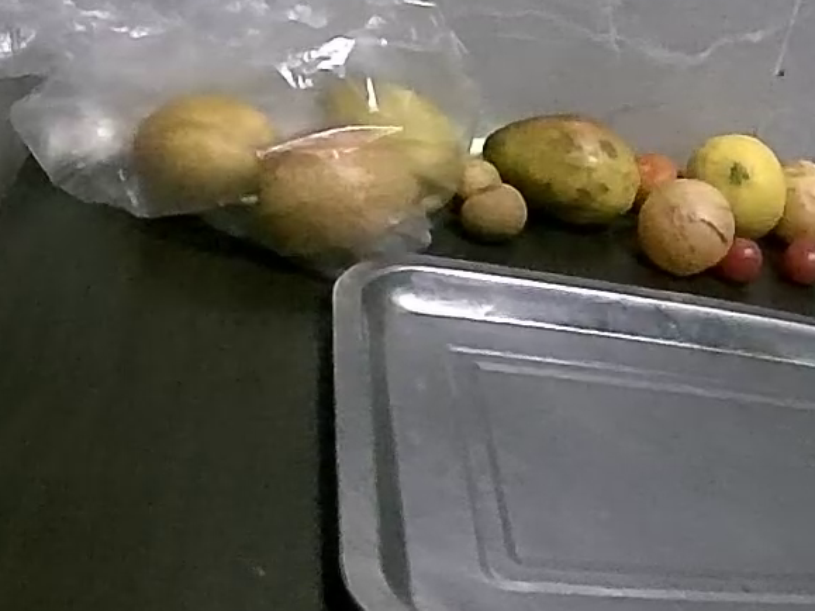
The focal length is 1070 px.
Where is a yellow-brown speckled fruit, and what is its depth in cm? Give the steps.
Pixel: (573, 169)
Endpoints: (492, 133), (635, 196)
Size in pixels = √((635 - 492)² + (196 - 133)²) = 156 px
True size ≈ 7.4 cm
Depth = focal length × true size / size in pixels = 1070 × 7.4 / 156 = 50.8 cm
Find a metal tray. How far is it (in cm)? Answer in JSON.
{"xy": [582, 480], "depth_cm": 38.1}
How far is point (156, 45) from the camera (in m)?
0.423
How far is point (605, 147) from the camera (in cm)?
47.9
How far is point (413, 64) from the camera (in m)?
0.473
